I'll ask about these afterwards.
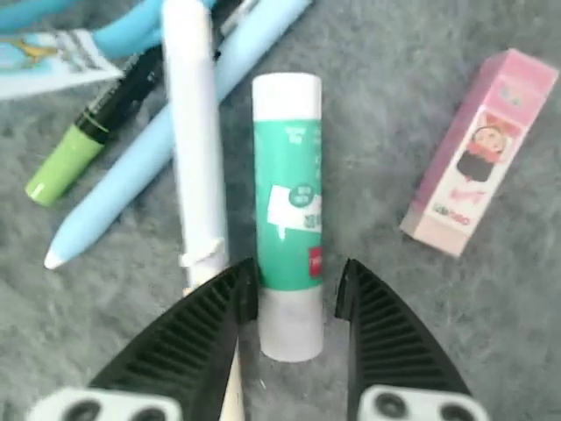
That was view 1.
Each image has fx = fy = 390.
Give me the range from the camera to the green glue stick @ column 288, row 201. 114 millimeters.
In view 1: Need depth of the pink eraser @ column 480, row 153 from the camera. 116 millimeters.
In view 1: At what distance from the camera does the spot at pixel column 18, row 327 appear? 134 millimeters.
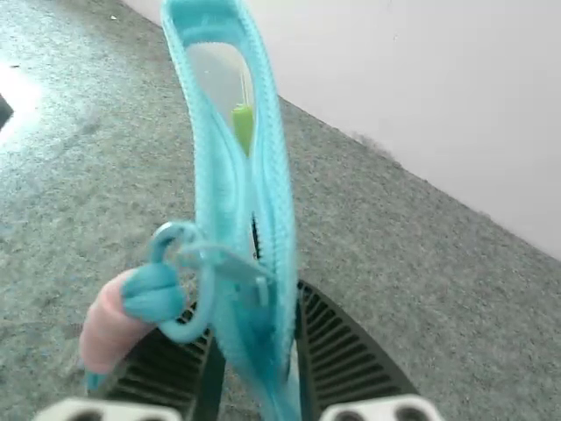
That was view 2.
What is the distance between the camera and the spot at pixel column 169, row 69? 411 millimeters.
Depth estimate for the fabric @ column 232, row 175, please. 111 millimeters.
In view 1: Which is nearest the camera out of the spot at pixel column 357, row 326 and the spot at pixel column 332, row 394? The spot at pixel column 357, row 326.
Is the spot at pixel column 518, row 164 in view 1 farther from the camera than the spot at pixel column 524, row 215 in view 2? No.
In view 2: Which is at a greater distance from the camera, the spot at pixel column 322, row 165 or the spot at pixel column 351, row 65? The spot at pixel column 351, row 65.
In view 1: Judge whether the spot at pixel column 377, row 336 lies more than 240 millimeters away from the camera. No.
